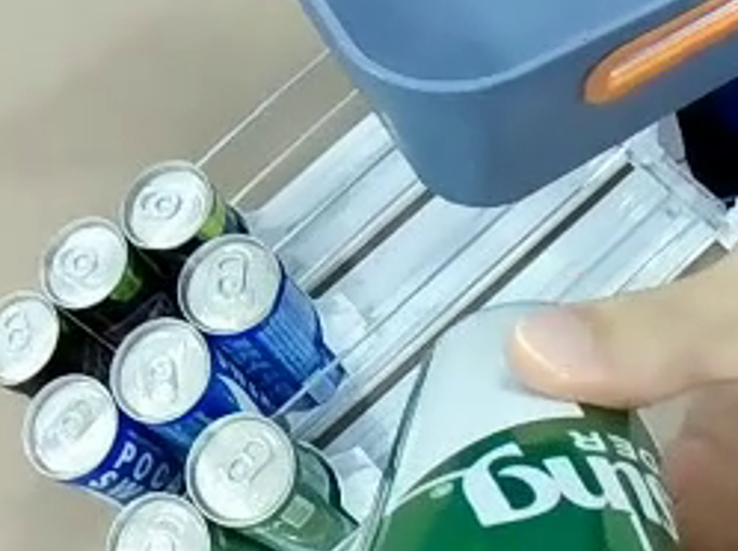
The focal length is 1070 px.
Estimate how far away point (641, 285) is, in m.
0.61
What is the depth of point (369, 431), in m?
0.61
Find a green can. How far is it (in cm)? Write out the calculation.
Pixel: (262, 487)
Opposite edges: (252, 533), (297, 443)
Span in the image = sqrt((297 - 252)^2 + (533 - 443)^2) = 101 px
Actual span ≈ 4.5 cm
Distance = focal length * actual span / span in the image = 1070 * 4.5 / 101 = 47.7 cm
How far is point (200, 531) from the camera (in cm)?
46.8
